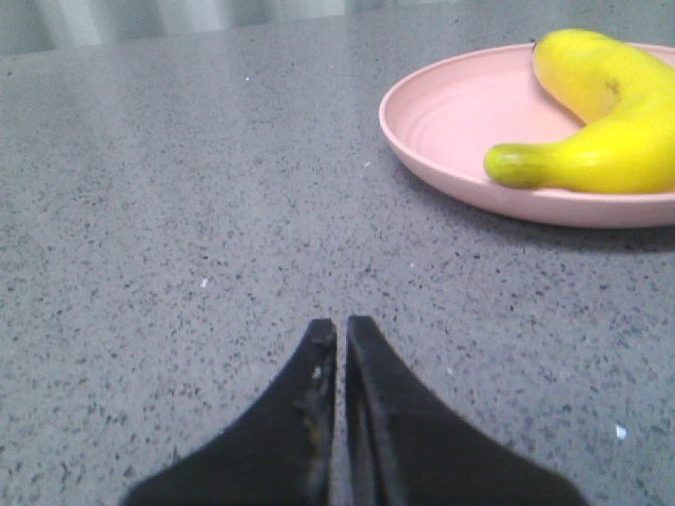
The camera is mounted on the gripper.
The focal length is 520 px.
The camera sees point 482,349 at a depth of 7.0 inches.
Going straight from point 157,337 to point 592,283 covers 6.5 inches.
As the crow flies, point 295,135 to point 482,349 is 8.3 inches.
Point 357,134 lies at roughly 13.1 inches from the camera.
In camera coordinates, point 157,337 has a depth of 7.7 inches.
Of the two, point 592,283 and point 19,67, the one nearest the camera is point 592,283.
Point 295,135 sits 13.5 inches from the camera.
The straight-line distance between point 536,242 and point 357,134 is 5.8 inches.
